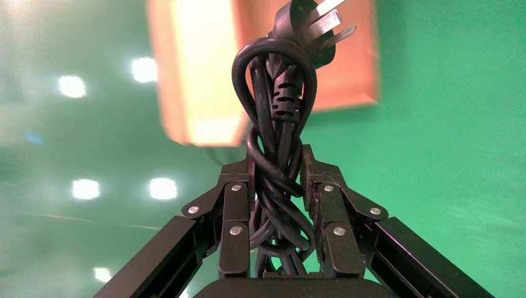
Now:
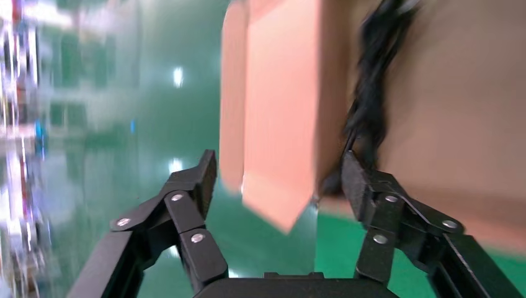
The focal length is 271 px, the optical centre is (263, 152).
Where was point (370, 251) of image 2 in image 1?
on the gripper
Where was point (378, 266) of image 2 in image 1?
on the gripper
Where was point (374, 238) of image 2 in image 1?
on the gripper
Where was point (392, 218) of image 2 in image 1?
on the gripper
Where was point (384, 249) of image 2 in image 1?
on the gripper
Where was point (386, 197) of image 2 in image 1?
on the gripper
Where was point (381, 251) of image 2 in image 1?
on the gripper
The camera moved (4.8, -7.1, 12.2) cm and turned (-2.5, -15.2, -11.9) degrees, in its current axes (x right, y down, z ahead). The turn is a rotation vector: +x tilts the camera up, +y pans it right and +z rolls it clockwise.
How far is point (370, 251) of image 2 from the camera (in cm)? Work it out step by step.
Match in image 1: it moves with the camera, so can't triangulate
Depth ≈ 8.6 cm
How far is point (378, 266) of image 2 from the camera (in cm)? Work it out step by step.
Match in image 1: it moves with the camera, so can't triangulate
Depth ≈ 8.1 cm
